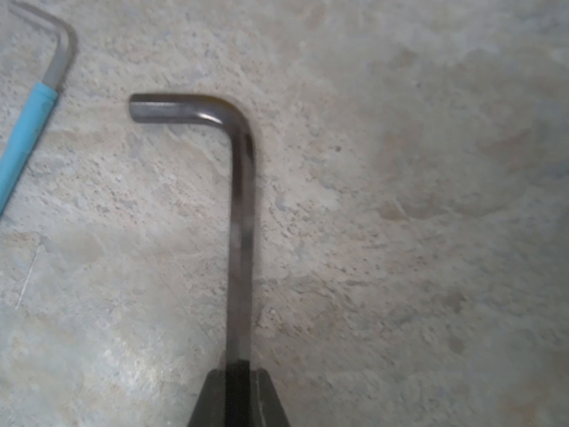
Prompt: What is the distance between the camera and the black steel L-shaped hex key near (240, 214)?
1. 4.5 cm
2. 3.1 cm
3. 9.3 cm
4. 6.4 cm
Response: 3.

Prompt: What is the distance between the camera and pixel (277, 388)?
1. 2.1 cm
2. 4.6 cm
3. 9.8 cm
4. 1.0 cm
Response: 3.

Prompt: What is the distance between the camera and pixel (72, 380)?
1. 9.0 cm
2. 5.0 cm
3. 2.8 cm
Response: 1.

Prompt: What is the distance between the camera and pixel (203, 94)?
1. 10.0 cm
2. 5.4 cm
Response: 1.

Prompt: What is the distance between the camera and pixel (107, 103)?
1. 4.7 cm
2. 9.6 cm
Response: 2.

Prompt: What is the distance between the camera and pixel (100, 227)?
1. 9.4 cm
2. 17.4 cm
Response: 1.

